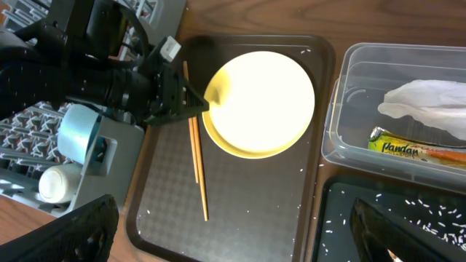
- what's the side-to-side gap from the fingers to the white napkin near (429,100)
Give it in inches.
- Right 9.9 inches
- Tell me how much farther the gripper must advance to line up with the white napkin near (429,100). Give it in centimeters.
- 21.6 centimeters
